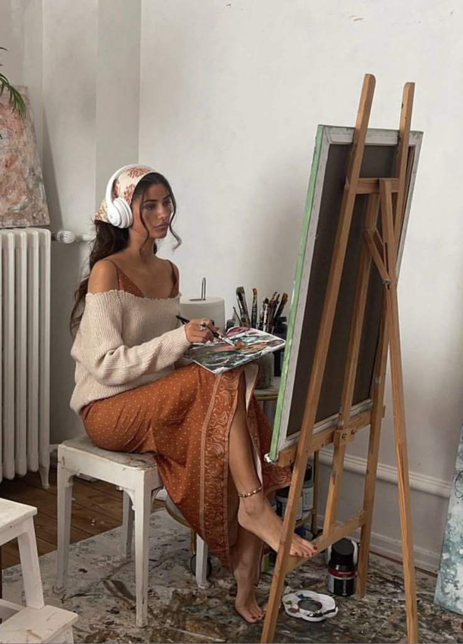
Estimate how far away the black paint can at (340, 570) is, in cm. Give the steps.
Opposite edges: (344, 537), (339, 596)
Actual span ≈ 17.1 cm
Apparent span = √((344 - 339)² + (596 - 537)²) = 59 px
Focal length ≈ 880 px
Depth = focal length · actual span / apparent span = 880 · 17.1 / 59 = 255.1 cm
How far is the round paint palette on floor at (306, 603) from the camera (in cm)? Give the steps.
Opposite edges: (282, 599), (337, 613)
Actual span ≈ 15.9 cm
Apparent span = √((337 - 282)² + (613 - 599)²) = 57 px
Depth = focal length · actual span / apparent span = 880 · 15.9 / 57 = 245.5 cm
